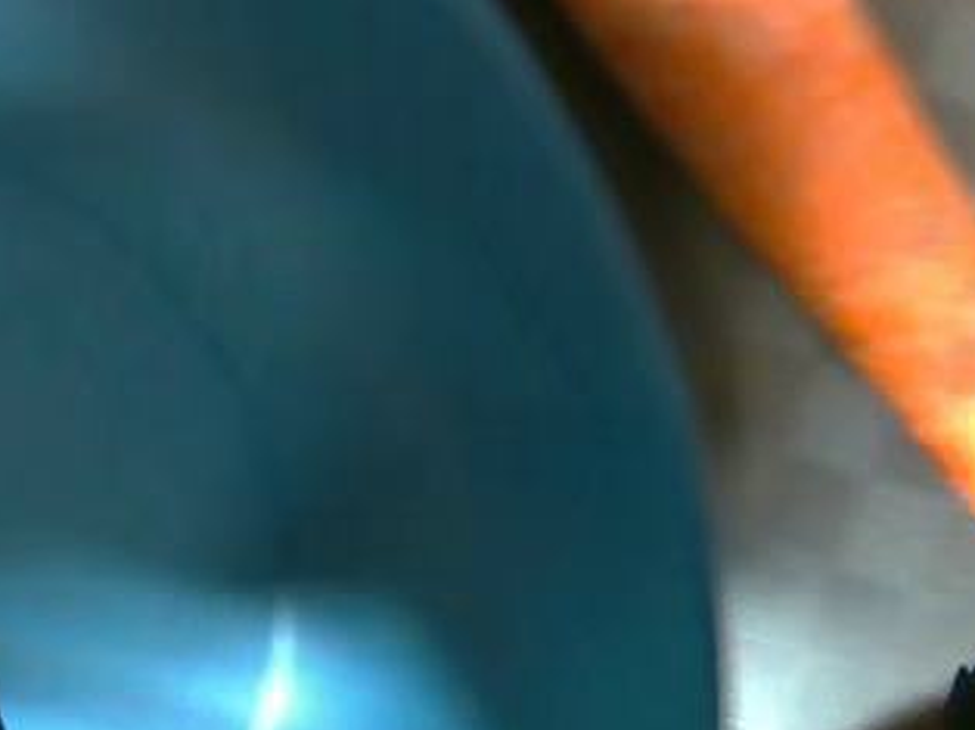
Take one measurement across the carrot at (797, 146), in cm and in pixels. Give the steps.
Physical span ~ 2.4 cm
Opposite edges: (719, 200), (903, 73)
Span in pixels = sqrt((903 - 719)**2 + (200 - 73)**2) = 224 px
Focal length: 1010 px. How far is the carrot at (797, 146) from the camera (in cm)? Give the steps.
Depth = focal length * physical span / span in pixels = 1010 * 2.4 / 224 = 10.8 cm
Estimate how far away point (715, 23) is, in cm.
10.6
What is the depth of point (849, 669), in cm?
13.7
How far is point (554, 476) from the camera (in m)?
0.096
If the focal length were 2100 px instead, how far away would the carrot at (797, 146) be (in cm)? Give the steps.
Depth = focal length * physical span / span in pixels = 2100 * 2.4 / 224 = 22.5 cm
